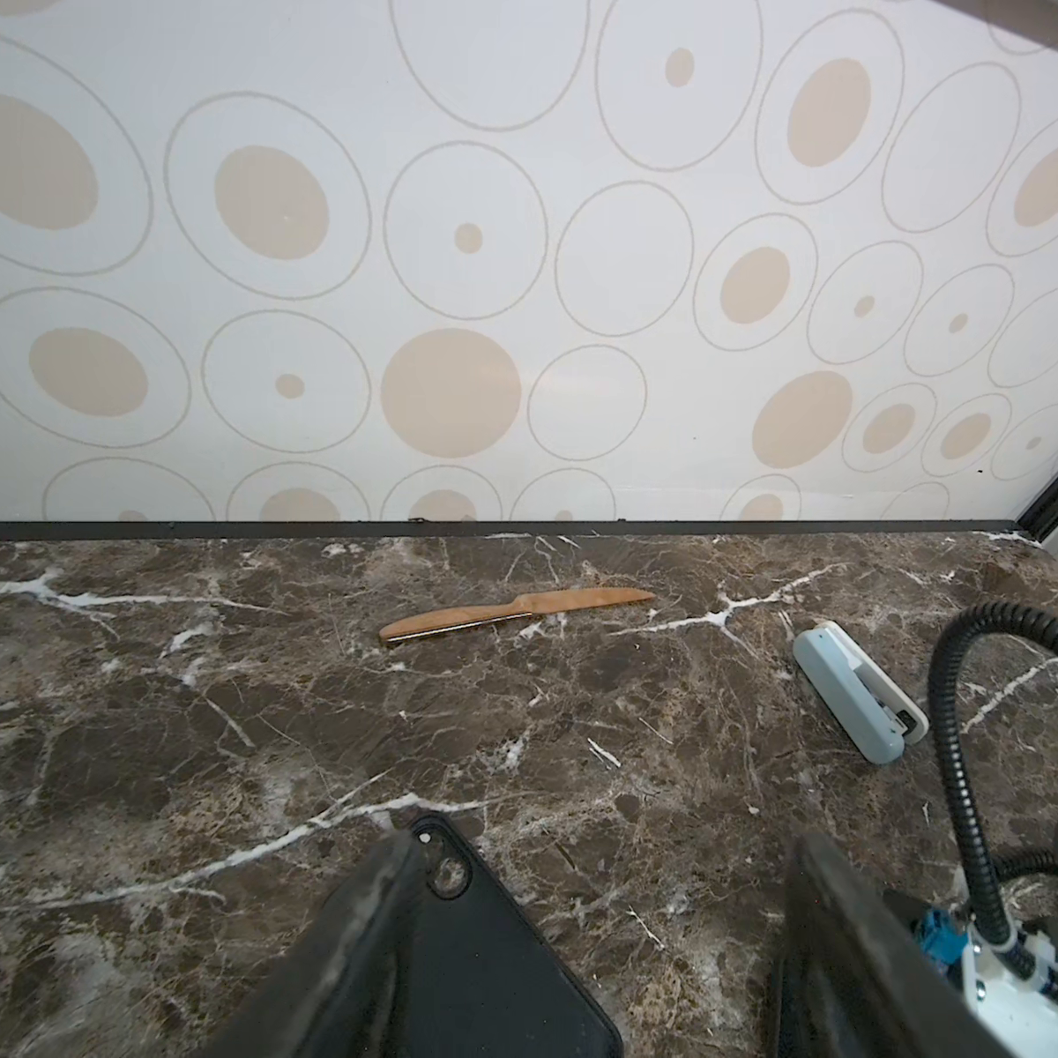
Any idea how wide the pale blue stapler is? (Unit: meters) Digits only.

0.051

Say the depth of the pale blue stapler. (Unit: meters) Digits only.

0.429

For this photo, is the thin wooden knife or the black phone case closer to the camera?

black phone case

